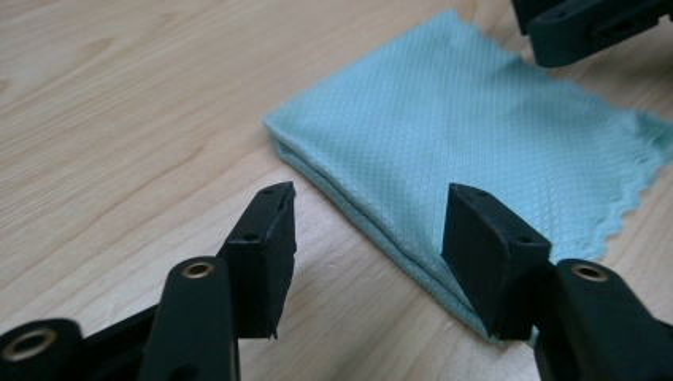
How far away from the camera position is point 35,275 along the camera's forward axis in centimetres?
11.5

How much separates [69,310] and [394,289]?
0.345 ft

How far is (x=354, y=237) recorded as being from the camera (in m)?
0.125

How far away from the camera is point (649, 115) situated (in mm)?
157

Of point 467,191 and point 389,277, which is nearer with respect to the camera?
point 467,191

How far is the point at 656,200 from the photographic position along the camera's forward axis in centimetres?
13.6

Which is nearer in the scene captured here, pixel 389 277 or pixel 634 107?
pixel 389 277

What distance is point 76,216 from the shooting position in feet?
0.414

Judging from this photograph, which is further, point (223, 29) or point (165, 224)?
point (223, 29)

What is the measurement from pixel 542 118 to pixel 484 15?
0.265 ft

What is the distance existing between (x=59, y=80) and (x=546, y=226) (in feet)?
0.731

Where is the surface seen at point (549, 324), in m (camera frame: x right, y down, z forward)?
(0.041, 0.026, 0.066)

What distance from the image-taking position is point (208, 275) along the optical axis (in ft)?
0.213

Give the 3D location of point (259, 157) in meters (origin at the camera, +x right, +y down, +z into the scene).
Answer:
(-0.032, -0.014, 0.142)

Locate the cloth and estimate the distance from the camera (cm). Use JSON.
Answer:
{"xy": [467, 126], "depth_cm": 15.2}

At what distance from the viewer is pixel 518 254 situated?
0.067 m

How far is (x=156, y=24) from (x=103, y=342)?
18.2 centimetres

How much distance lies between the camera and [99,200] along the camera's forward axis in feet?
0.425
